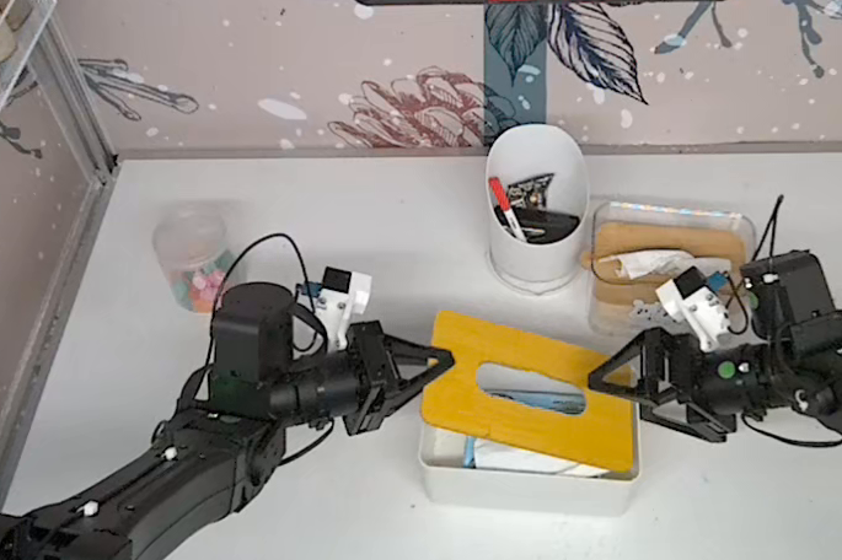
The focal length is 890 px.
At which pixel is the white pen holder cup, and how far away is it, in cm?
(536, 175), 105.1 cm
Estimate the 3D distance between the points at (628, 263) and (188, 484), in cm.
52.8
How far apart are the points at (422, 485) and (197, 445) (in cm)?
30.5
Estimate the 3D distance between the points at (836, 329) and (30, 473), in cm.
82.5
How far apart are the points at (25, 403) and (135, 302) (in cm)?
16.8
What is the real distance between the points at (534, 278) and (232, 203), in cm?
41.7
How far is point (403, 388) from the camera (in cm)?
78.4
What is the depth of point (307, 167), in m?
1.236
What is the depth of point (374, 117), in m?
1.246
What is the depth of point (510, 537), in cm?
89.2
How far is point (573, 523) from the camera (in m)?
0.897
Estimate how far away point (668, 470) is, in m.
0.937
